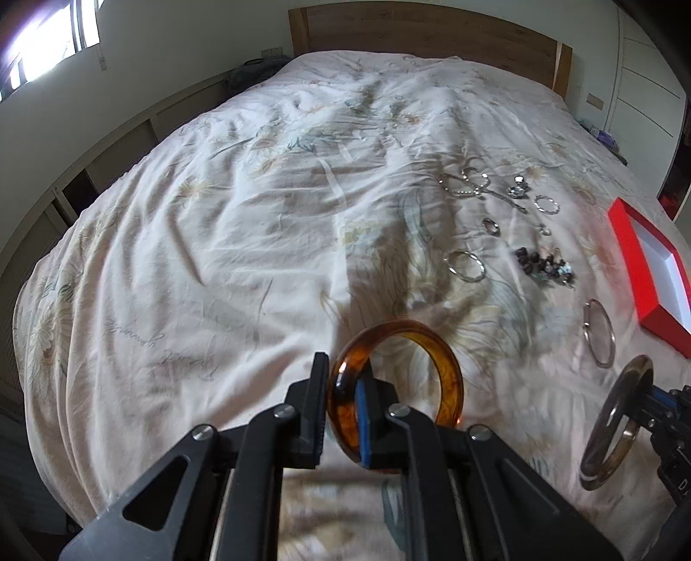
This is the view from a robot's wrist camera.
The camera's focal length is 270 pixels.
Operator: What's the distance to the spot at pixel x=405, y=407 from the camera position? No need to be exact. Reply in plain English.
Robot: About 0.08 m from the camera.
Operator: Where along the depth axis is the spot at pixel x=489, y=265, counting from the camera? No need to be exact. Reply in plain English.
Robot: That's 0.22 m.
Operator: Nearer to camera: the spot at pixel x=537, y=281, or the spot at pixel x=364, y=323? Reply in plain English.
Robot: The spot at pixel x=364, y=323, I think.
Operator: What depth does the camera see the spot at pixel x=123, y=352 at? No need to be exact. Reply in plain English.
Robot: 0.17 m, roughly.
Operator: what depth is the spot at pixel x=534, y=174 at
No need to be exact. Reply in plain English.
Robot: Around 0.30 m.
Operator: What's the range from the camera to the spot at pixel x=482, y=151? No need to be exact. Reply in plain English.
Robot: It's about 0.34 m away.
